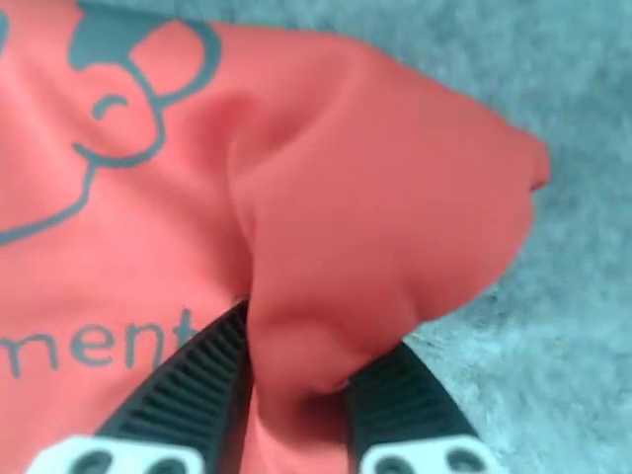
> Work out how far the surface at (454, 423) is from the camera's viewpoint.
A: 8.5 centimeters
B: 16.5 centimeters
A: 8.5 centimeters
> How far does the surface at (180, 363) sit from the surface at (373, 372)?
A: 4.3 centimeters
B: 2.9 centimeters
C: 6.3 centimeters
A: 4.3 centimeters
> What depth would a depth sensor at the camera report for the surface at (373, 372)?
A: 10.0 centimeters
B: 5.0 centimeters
A: 10.0 centimeters
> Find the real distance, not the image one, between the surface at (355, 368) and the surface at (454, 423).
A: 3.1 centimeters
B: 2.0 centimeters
A: 3.1 centimeters
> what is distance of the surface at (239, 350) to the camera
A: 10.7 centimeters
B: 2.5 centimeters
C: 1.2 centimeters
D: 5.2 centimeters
A: 10.7 centimeters
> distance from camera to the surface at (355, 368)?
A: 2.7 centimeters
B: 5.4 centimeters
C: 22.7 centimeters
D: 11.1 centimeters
D: 11.1 centimeters
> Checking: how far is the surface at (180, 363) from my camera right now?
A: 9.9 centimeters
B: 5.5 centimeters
A: 9.9 centimeters
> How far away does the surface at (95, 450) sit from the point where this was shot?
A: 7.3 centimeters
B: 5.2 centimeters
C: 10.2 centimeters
A: 7.3 centimeters
